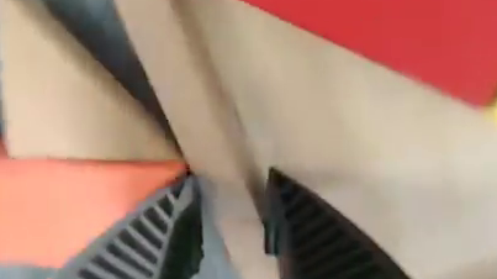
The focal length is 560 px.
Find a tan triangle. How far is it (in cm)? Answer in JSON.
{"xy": [54, 95], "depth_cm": 10.5}
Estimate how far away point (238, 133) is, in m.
0.117
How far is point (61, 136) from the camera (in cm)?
10.8
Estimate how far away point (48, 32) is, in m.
0.103
